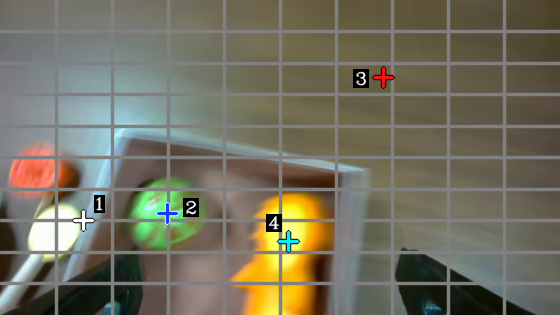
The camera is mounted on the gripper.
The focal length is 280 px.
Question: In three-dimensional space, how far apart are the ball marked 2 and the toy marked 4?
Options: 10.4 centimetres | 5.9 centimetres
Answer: 10.4 centimetres

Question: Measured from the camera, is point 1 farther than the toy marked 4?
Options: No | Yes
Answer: Yes

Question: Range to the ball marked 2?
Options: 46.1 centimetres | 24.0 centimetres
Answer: 24.0 centimetres

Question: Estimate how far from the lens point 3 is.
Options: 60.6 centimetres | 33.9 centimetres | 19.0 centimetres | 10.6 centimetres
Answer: 33.9 centimetres

